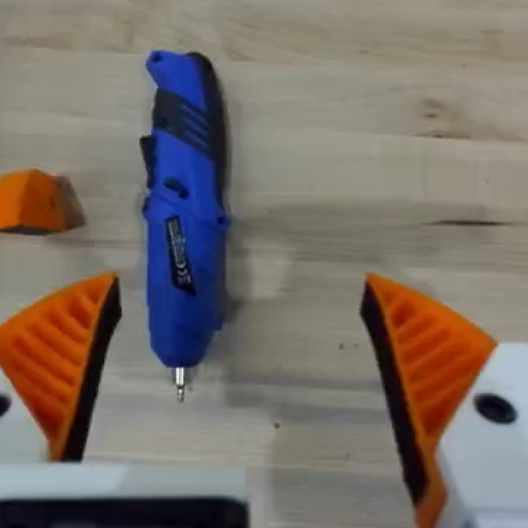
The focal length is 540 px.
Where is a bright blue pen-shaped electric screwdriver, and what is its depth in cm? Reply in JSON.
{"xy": [184, 147], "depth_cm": 33.9}
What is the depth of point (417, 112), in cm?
37.7
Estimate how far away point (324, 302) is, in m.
0.377
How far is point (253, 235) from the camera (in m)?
0.377
